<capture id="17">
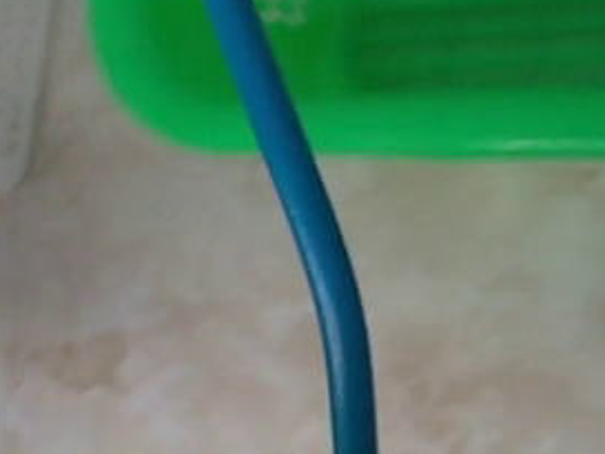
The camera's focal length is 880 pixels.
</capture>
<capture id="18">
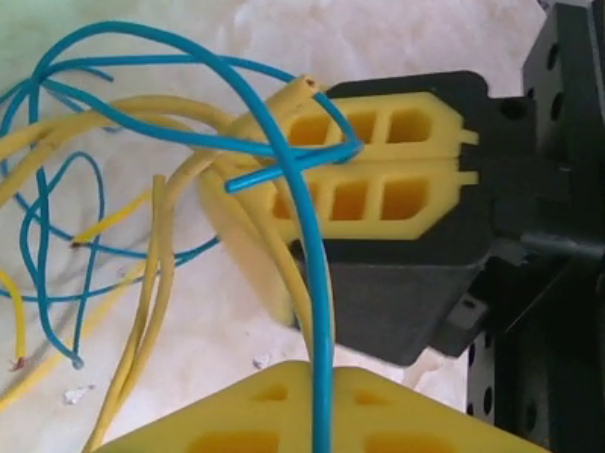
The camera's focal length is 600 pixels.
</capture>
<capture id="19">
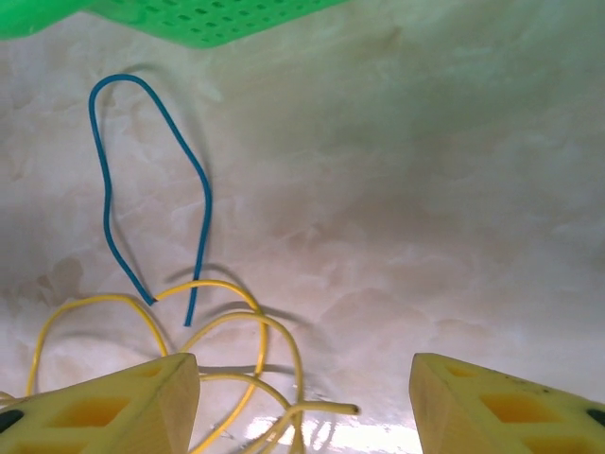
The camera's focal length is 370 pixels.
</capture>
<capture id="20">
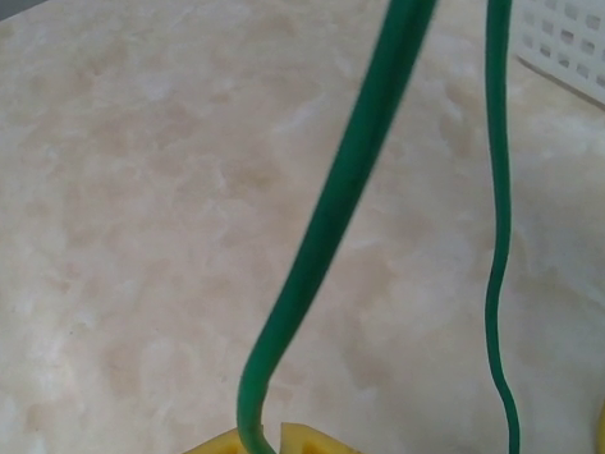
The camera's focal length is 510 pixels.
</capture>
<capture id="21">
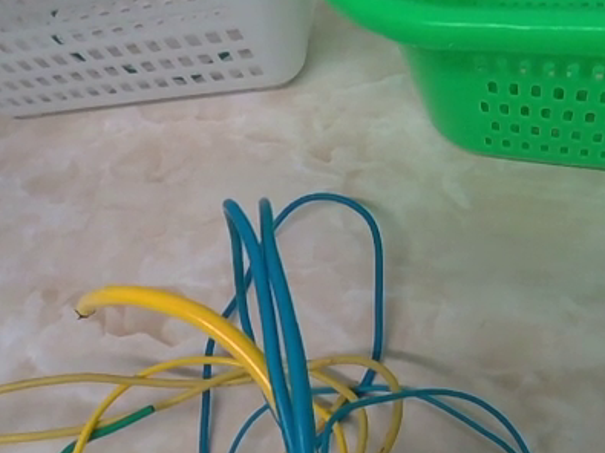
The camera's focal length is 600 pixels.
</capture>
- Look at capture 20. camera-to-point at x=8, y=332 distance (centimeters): 21.5
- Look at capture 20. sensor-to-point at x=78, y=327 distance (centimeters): 21.2
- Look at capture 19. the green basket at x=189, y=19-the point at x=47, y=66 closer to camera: green basket at x=189, y=19
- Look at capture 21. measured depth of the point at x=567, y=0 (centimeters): 30.2
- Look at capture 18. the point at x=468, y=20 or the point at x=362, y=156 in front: point at x=362, y=156
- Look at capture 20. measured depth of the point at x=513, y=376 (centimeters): 18.0
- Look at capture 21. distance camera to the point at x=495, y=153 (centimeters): 25.4
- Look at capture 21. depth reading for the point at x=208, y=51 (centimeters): 28.9
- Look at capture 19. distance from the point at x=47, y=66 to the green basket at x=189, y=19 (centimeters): 14.4
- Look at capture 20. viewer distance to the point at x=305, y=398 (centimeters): 18.3
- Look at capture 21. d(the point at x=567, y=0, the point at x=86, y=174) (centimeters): 26.1
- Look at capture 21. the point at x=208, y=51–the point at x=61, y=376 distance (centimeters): 16.1
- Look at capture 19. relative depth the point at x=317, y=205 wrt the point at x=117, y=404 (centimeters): 9.1
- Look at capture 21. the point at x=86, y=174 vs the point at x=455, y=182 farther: point at x=86, y=174
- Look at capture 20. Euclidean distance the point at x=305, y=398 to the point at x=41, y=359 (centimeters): 11.5
